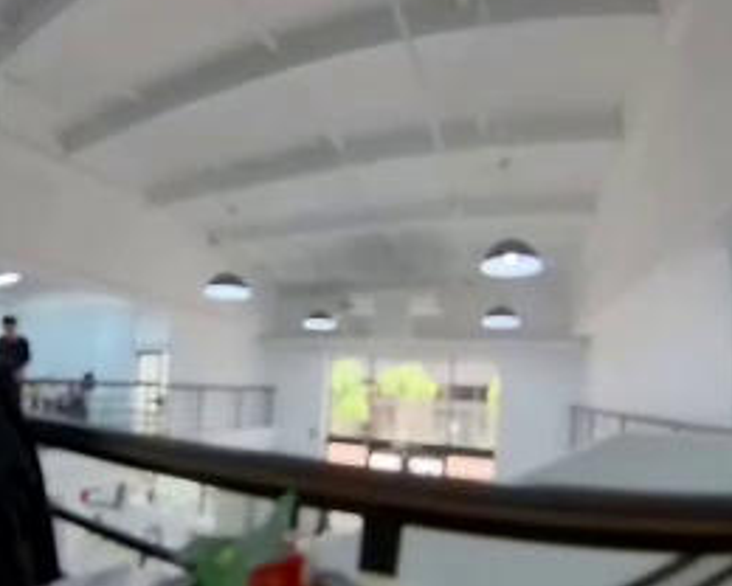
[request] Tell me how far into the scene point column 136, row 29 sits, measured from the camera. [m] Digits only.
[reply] 2.718
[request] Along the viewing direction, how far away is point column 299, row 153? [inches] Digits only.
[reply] 180.2
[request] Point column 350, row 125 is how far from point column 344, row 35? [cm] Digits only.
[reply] 114.8
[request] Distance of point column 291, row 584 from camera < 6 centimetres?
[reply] No
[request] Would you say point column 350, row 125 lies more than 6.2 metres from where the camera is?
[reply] No
